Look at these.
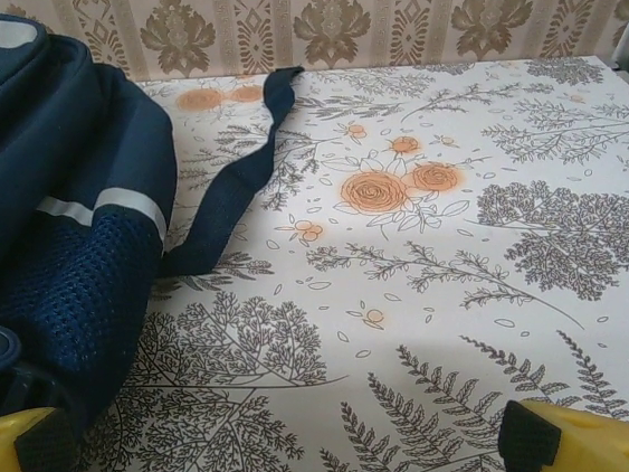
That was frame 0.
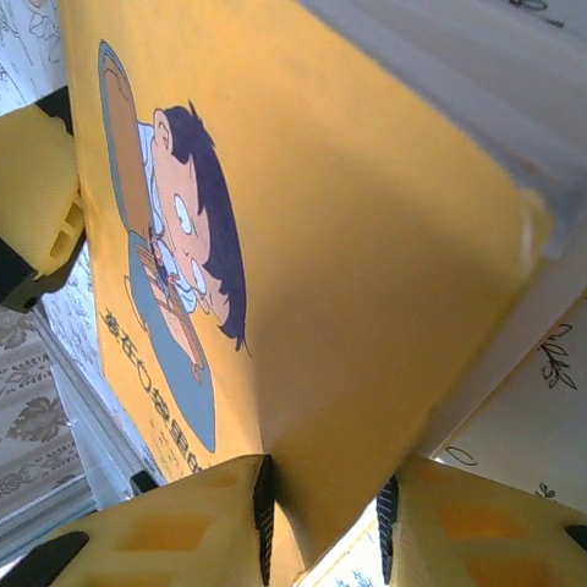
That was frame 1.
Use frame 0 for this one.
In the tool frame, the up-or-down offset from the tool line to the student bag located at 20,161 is 3.5 cm up.
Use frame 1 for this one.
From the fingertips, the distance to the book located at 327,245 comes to 4.8 cm.
